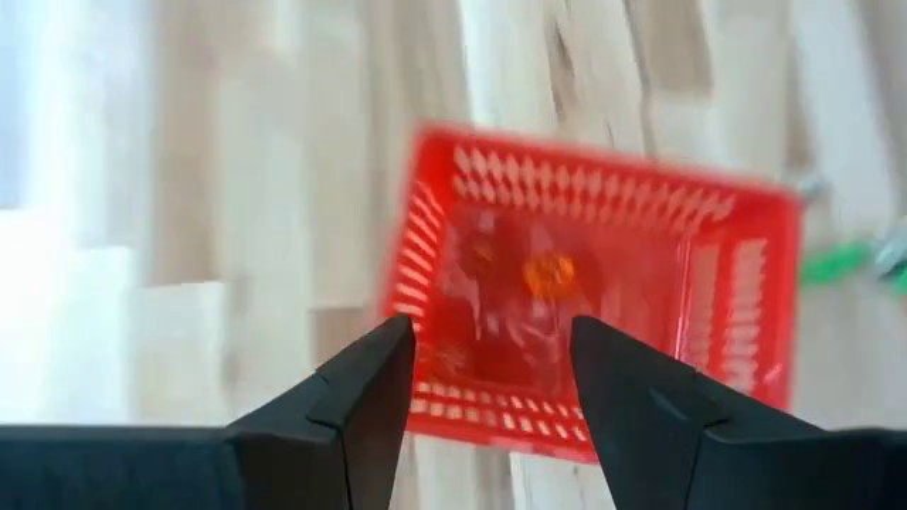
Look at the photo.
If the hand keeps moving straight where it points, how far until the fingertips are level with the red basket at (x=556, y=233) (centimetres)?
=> The red basket at (x=556, y=233) is 12.3 centimeters ahead.
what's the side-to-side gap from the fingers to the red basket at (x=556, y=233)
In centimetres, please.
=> Estimate: 3.9 centimeters to the right.
